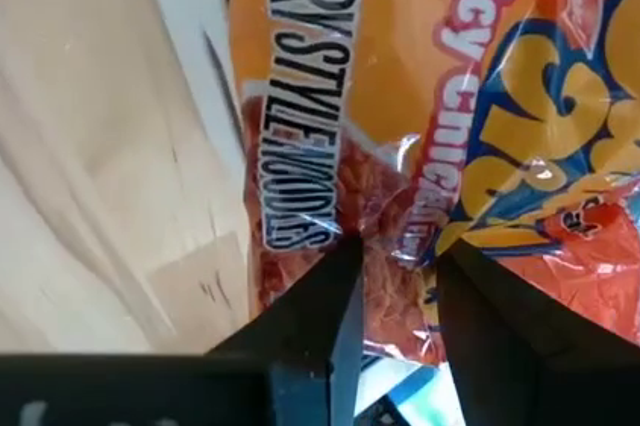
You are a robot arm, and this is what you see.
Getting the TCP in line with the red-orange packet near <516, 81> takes 1.6 centimetres to the right and 4.1 centimetres up.
